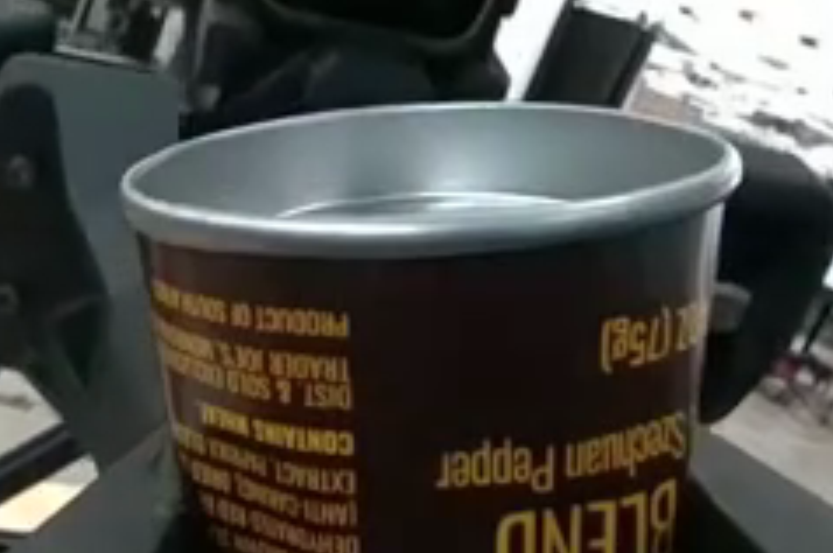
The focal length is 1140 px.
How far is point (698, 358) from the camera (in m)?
0.083
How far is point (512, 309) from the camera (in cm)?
7.1
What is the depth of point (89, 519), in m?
0.081
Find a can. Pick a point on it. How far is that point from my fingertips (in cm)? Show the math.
Where the fingertips would meet: at (405, 460), depth ≈ 11.0 cm
Can: at (449, 495), depth ≈ 7.6 cm
Forward = object depth - fingertip depth = 7.6 - 11.0 = -3.4 cm
Right of the fingertips ≈ 0.0 cm
Down from the fingertips ≈ -0.3 cm
Total distance = √(forward² + right² + down²) = √((-3.4)² + 0.0² + (-0.3)²) = 3.4 cm
